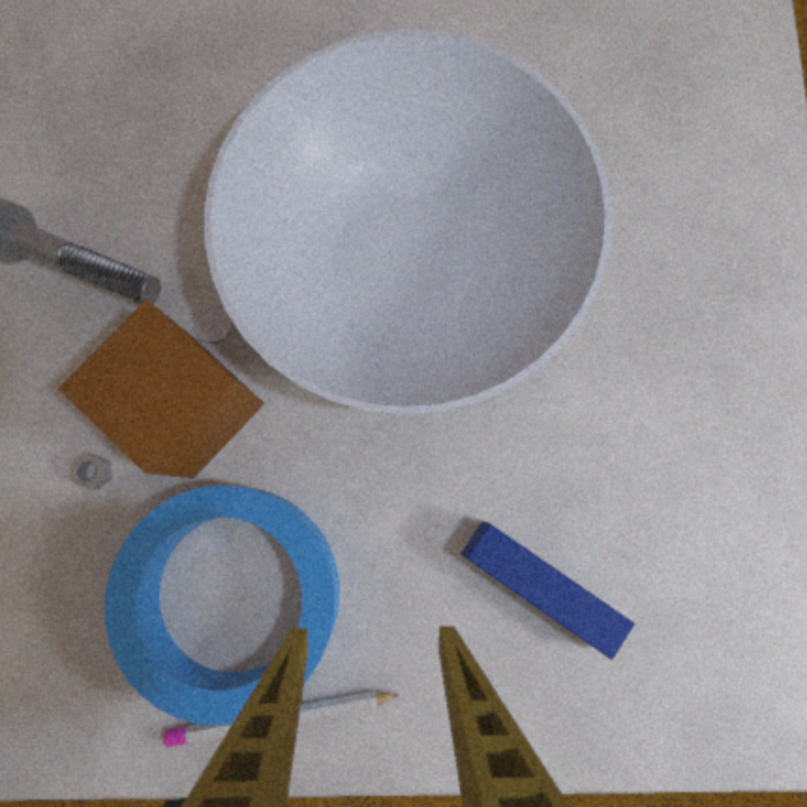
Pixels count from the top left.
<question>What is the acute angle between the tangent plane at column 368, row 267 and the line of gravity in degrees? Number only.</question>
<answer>90</answer>
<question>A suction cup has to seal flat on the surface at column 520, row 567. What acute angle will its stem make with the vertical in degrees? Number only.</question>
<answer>0</answer>
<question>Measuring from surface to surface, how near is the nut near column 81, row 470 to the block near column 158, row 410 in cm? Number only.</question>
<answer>2.3</answer>
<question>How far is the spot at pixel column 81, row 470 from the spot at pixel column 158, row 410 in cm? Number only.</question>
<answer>8.0</answer>
